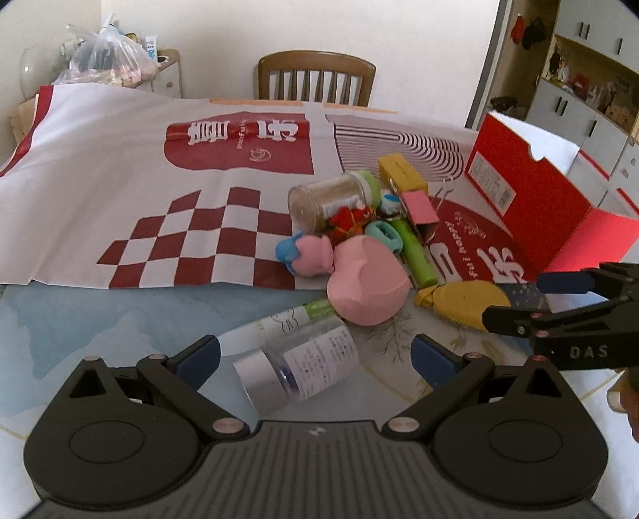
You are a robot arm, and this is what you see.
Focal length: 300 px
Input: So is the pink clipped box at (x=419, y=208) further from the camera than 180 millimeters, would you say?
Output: Yes
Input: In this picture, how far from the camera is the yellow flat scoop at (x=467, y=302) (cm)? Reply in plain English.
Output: The yellow flat scoop at (x=467, y=302) lies at roughly 22.3 centimeters from the camera.
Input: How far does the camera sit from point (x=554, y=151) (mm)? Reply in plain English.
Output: Point (x=554, y=151) lies at roughly 381 millimeters from the camera.
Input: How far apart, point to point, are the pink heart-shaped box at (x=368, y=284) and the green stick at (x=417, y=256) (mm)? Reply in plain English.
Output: The vector from the pink heart-shaped box at (x=368, y=284) to the green stick at (x=417, y=256) has a length of 76 millimeters.
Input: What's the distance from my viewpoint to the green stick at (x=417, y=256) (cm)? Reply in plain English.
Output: The green stick at (x=417, y=256) lies at roughly 25.2 centimeters from the camera.
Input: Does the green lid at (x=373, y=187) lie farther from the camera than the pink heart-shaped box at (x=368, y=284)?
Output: Yes
